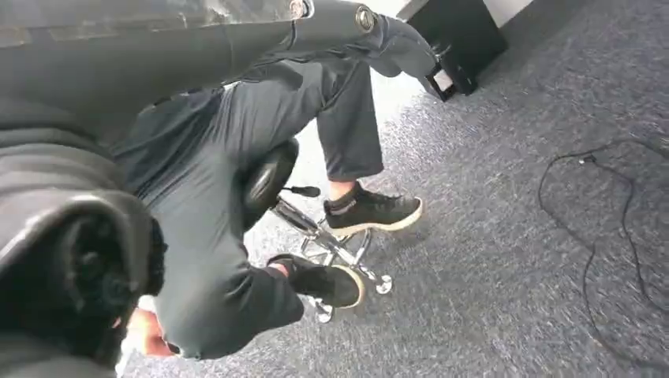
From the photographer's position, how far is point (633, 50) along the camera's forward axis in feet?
2.84

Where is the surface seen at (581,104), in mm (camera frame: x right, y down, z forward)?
(628, -222, 868)

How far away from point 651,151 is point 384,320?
26.63 inches

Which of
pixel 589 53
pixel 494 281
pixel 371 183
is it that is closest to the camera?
pixel 494 281

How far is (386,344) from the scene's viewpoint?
31.10 inches

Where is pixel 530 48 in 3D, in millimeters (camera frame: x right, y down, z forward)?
(667, -496, 1171)

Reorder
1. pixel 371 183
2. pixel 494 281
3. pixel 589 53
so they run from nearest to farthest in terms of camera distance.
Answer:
pixel 494 281 → pixel 589 53 → pixel 371 183

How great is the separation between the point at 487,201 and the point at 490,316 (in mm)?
307

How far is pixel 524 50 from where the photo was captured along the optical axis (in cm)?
119.1

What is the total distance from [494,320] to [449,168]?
0.51 m

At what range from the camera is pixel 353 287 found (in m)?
0.83

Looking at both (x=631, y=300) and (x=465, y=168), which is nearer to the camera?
(x=631, y=300)

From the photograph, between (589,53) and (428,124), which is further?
(428,124)

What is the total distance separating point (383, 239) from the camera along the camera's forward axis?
103.0 centimetres

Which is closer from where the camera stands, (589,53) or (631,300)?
(631,300)

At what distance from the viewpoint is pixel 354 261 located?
37.12 inches

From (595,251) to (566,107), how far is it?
0.45 meters

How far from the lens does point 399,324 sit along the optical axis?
2.630ft

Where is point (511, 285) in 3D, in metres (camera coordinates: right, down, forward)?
(0.352, 0.197, 0.689)

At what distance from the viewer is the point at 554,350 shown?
57.0 centimetres

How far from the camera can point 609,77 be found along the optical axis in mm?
862

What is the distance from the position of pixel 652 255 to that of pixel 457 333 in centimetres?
36.7

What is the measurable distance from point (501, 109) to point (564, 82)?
179 mm
